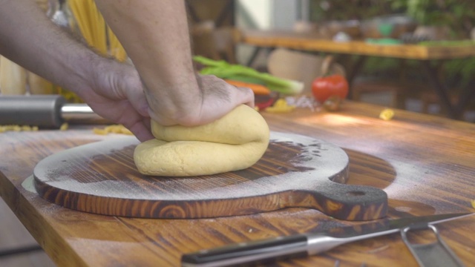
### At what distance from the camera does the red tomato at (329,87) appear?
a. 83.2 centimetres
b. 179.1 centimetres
b

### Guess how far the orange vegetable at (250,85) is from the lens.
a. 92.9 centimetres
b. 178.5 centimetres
b

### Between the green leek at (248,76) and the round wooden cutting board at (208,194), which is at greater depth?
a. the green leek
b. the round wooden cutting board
a

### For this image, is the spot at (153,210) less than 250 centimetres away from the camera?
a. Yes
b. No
a

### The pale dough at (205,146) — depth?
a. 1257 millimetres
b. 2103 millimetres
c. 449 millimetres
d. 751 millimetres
a

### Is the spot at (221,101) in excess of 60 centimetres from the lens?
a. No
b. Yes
b

